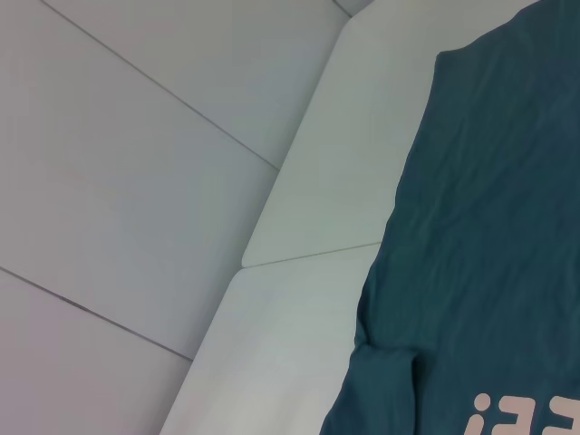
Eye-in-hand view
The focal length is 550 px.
<question>The shirt at (x=489, y=236) is how far from pixel (x=293, y=285), in cm? Reply in plain English.</question>
<answer>31.7 cm</answer>
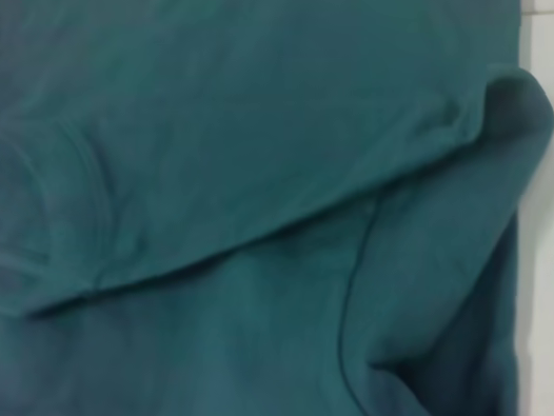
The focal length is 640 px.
<question>Pixel (x=39, y=42) is how far from the collar at (x=79, y=206), in cm? Reply in plain English.</question>
<answer>14.2 cm</answer>
